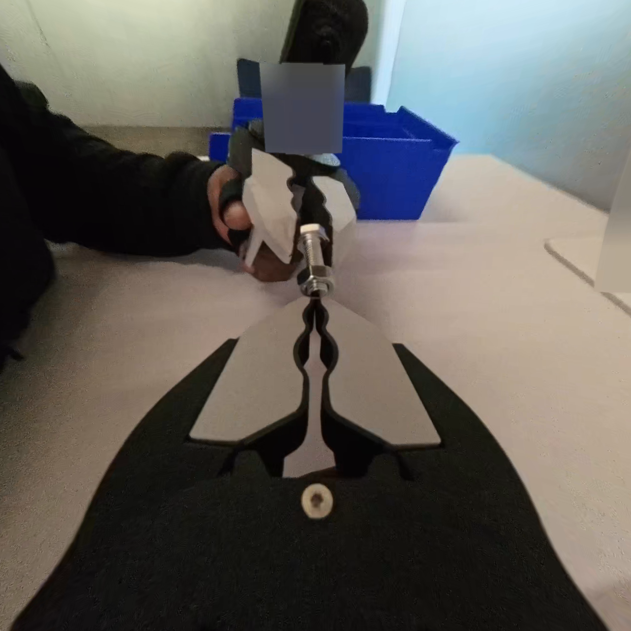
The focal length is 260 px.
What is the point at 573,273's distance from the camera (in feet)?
0.996

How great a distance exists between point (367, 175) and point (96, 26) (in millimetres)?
1196

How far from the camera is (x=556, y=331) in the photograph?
241 millimetres

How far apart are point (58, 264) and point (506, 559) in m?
0.390

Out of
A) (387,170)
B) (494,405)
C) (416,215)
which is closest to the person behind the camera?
(494,405)

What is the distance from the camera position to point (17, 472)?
0.151m

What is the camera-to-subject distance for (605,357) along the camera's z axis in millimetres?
223

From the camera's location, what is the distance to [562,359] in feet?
0.723

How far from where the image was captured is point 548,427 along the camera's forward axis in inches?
7.09

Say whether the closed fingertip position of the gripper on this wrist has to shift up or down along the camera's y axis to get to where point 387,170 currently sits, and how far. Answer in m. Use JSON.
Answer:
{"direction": "up", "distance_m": 0.163}

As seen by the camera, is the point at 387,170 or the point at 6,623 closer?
the point at 6,623

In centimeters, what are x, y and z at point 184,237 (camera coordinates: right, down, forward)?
(-13.8, -8.1, 27.8)

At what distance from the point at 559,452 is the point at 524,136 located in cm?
65.8

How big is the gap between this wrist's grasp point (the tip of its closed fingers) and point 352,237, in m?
0.046

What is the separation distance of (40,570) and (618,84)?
80.6cm

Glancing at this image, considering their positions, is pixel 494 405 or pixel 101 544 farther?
pixel 494 405

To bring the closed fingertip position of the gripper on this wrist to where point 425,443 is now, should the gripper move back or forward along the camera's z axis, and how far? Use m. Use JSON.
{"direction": "back", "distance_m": 0.081}

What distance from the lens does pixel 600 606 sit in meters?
0.123

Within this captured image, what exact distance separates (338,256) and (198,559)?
0.128 meters

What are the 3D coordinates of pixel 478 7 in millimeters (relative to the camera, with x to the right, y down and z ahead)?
(385, -730, 627)

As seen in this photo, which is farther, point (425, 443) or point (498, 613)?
point (425, 443)

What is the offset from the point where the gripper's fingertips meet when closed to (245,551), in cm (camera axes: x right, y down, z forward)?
(-1.1, 4.8, -10.1)

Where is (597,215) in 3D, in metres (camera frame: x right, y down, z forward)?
(0.444, -0.158, 0.416)

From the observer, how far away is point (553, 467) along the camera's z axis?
16.3 centimetres

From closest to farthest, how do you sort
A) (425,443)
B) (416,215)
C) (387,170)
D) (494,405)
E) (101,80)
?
(425,443), (494,405), (387,170), (416,215), (101,80)

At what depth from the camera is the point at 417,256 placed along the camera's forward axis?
31.6cm

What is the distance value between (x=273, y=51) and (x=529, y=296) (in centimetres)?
126.3
